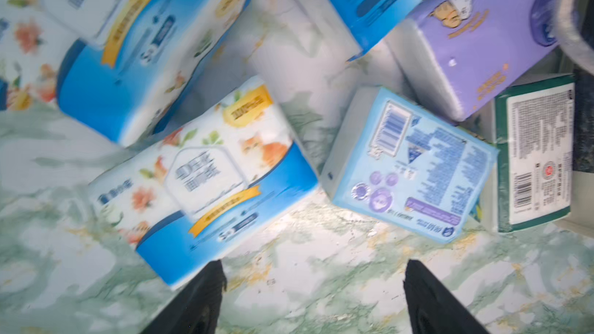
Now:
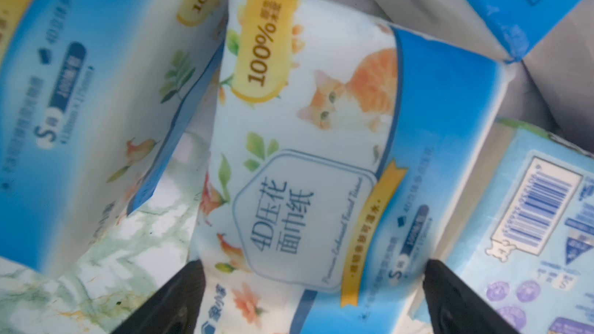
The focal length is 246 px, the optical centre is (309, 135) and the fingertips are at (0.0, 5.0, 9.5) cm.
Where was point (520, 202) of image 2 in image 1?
[383, 125]
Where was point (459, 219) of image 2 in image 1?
[356, 138]
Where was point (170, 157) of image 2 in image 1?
[182, 101]
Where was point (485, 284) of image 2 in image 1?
[369, 173]
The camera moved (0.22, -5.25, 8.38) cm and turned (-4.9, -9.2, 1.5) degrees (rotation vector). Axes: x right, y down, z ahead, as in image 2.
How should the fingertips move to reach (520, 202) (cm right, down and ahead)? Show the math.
Same point in image 1: (383, 125)
Lens distortion: small
Corrected for the turn = (383, 125) rotated by (4.9, 9.2, -1.5) degrees = (429, 100)
Parallax in y = 100 - 202 = -102 px
Pixels from centre = 100 - 135 = -35 px
Depth = (focal length × move down - pixels from centre × move ahead) / parallax = (246 × (-5.25) - (-35) × 8.38) / (-102) = (-1291.5 - (-293.3)) / (-102) = -998.2 / (-102) = 9.8 cm
Right of the camera ≈ 8.4 cm
Down from the camera ≈ 2.5 cm
From the fingertips = (right, down, depth) - fingertips = (8.4, 2.5, 9.8) - (0.0, 5.0, 9.5) = (8.4, -2.5, 0.3) cm
Would closing now pinch that exact spot? no
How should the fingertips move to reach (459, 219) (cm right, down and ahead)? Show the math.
Same point in image 1: (356, 138)
Lens distortion: small
Corrected for the turn = (356, 138) rotated by (4.9, 9.2, -1.5) degrees = (399, 115)
Parallax in y = 115 - 219 = -104 px
Pixels from centre = 115 - 135 = -20 px
Depth = (focal length × move down - pixels from centre × move ahead) / parallax = (246 × (-5.25) - (-20) × 8.38) / (-104) = (-1291.5 - (-167.6)) / (-104) = -1123.9 / (-104) = 10.8 cm
Right of the camera ≈ 6.6 cm
Down from the camera ≈ 3.5 cm
From the fingertips = (right, down, depth) - fingertips = (6.6, 3.5, 10.8) - (0.0, 5.0, 9.5) = (6.6, -1.5, 1.3) cm
Would closing now pinch that exact spot? no
